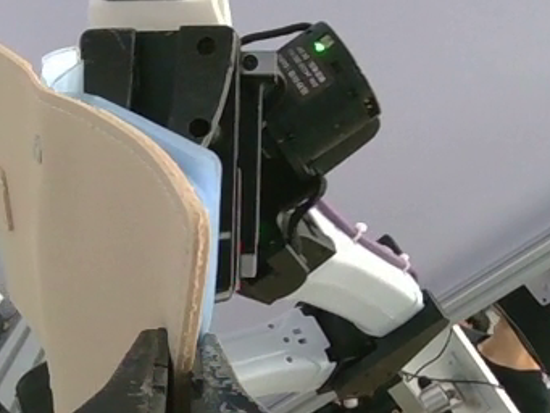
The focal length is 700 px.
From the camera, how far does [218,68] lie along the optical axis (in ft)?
0.825

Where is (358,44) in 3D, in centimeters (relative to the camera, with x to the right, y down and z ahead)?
(8.7, -17.4, 78.3)

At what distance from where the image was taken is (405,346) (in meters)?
0.580

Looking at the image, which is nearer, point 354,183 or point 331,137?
point 331,137

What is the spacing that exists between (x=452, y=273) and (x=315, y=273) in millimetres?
448

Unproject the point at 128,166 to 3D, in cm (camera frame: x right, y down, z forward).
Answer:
(-3.0, -0.8, 14.0)

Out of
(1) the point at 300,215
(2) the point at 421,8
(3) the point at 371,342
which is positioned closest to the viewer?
(1) the point at 300,215

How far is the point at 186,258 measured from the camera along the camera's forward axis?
0.121 m

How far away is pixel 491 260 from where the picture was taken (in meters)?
0.864

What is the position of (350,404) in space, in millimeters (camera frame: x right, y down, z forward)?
(68, 182, 640)

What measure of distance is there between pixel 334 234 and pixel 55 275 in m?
0.305

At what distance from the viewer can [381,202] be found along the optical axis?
0.832 meters

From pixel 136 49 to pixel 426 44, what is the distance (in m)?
0.578

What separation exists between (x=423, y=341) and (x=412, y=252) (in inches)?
10.61

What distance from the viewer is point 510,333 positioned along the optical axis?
0.996 metres

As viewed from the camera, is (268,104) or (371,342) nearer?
(268,104)

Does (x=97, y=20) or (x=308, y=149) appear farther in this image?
(x=308, y=149)

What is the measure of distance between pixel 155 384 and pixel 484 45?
75.8cm

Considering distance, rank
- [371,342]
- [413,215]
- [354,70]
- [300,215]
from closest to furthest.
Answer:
[354,70], [300,215], [371,342], [413,215]

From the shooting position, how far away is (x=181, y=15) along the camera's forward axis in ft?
0.935

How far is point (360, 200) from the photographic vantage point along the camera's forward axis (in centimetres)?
82.8

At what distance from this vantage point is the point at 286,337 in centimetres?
58.2

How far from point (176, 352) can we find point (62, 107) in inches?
2.68
